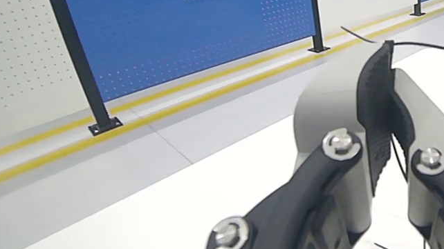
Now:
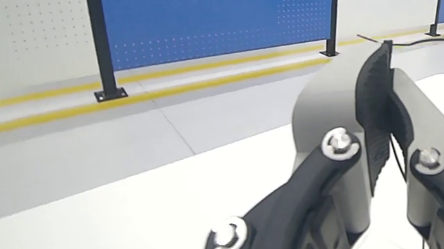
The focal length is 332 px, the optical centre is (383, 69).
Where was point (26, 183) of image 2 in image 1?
[36, 226]
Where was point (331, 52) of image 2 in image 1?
[319, 47]
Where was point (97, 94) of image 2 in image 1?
[92, 128]
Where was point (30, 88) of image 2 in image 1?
[24, 133]
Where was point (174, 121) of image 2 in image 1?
[174, 141]
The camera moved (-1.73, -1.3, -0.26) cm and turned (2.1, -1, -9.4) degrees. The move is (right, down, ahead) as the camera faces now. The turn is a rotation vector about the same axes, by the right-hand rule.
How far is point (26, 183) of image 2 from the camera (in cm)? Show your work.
Match in image 1: (36, 226)
Lens distortion: too large to triangulate
Depth ≈ 106.3 cm
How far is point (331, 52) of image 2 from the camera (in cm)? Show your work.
Match in image 1: (319, 47)
Lens distortion: small
Without the rotation = (319, 47) rotated by (-2.1, 1, 9.4) degrees = (329, 50)
Disparity in x = 329 - 331 = -2 px, too small to triangulate
Depth ≈ 271.1 cm
